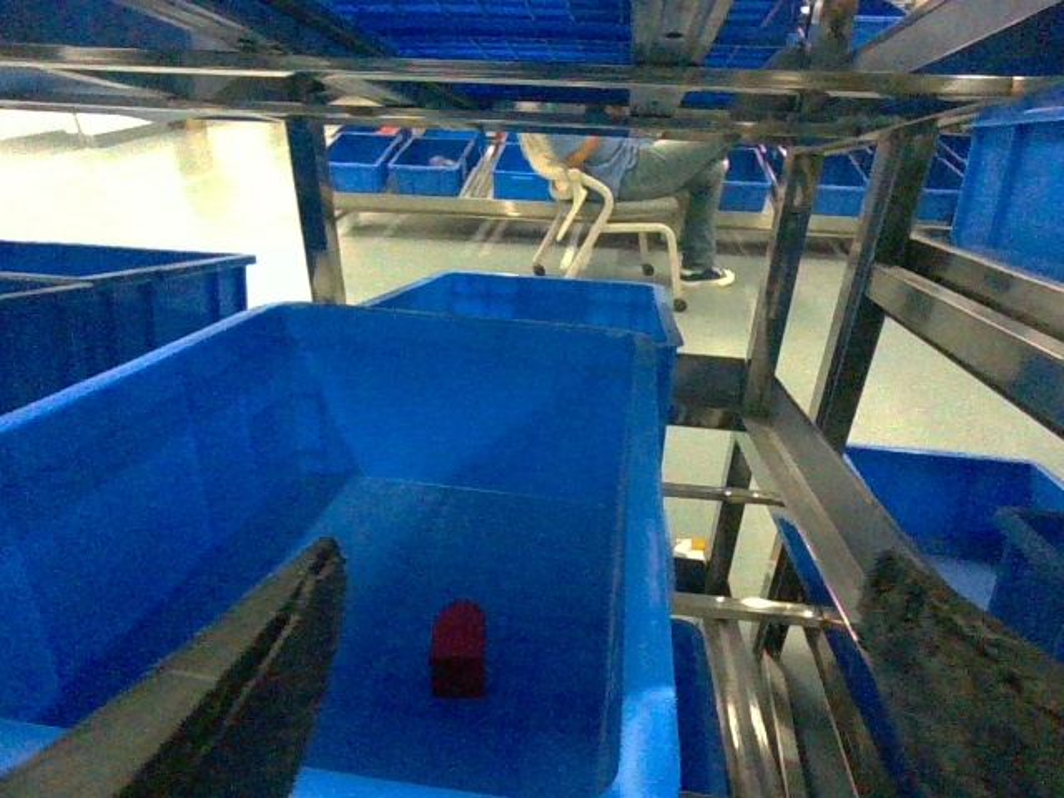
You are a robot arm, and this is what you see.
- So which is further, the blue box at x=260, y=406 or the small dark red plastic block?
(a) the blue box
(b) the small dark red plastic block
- (a) the blue box
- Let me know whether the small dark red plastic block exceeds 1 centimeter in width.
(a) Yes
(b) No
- (a) Yes
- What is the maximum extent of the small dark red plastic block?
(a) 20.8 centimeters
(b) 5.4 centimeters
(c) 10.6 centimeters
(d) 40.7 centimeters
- (b) 5.4 centimeters
